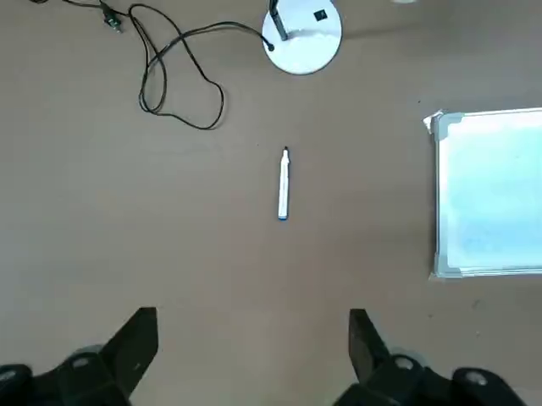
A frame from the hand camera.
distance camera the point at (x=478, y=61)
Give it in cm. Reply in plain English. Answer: As far as I can tell, the point at (x=478, y=61) is 56.3 cm from the camera.
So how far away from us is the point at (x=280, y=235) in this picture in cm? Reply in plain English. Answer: The distance between the lens and the point at (x=280, y=235) is 63.2 cm.
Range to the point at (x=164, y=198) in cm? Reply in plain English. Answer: The point at (x=164, y=198) has a depth from the camera of 64.5 cm.
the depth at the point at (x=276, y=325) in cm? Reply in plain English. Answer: The range from the camera to the point at (x=276, y=325) is 65.5 cm.
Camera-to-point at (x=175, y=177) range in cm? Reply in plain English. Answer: From the lens, the point at (x=175, y=177) is about 63.8 cm away.
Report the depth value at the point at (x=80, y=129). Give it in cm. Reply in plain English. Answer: Measured from the camera, the point at (x=80, y=129) is 64.4 cm away.
